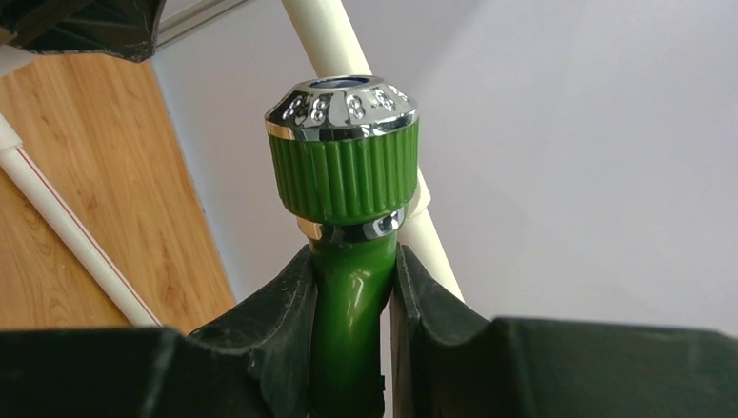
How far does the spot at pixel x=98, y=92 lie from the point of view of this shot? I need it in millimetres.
579 mm

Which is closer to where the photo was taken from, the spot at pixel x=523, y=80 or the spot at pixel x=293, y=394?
the spot at pixel x=293, y=394

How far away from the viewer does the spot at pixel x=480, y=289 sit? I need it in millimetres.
700 mm

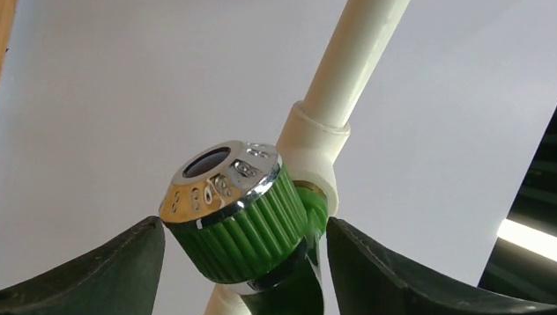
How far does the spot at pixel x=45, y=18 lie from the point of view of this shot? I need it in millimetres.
572 mm

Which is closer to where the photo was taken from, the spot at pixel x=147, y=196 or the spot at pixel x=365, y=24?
the spot at pixel x=365, y=24

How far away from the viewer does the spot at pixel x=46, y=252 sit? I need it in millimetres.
618 mm

